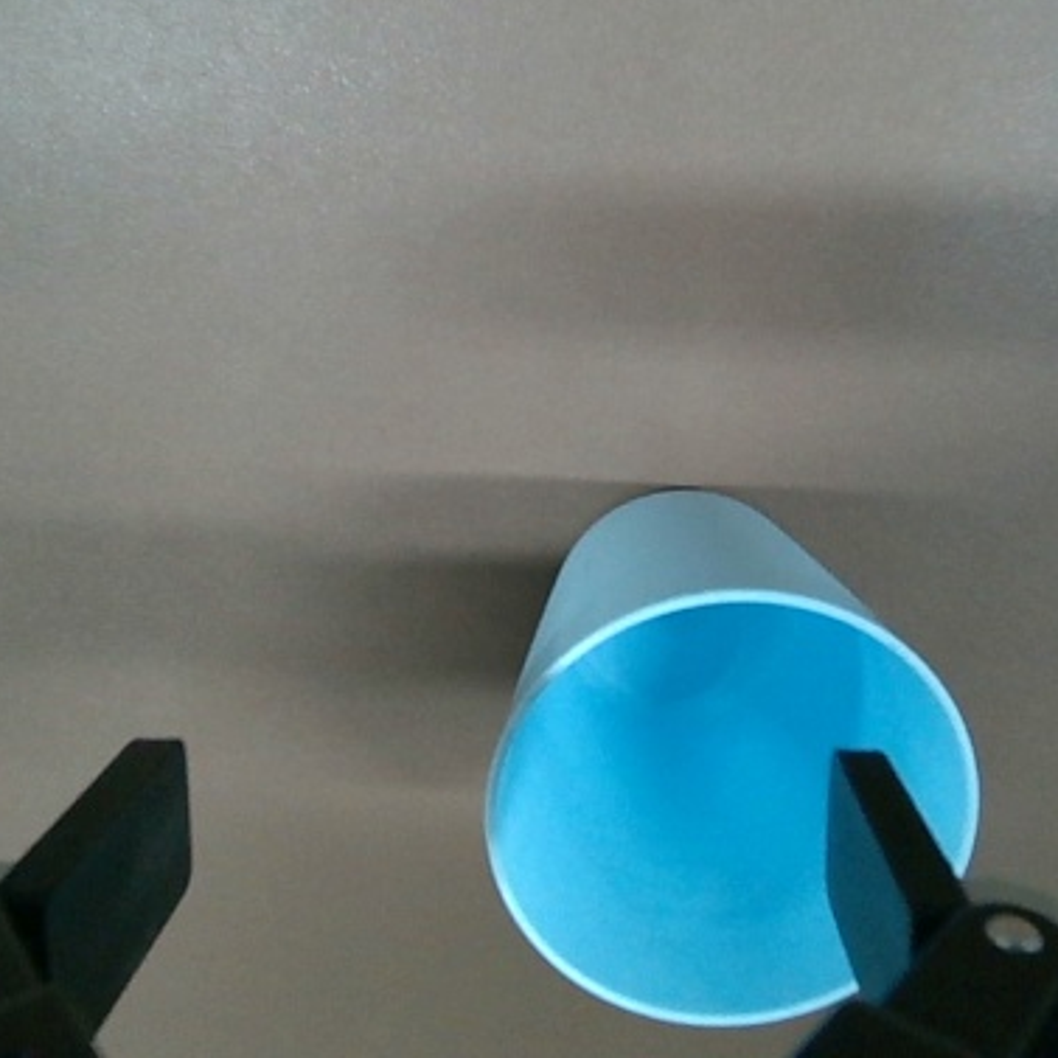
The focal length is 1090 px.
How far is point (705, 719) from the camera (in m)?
0.246
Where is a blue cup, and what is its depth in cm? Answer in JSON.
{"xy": [702, 666], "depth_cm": 25.1}
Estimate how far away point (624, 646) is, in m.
0.250
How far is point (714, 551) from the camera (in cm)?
19.0
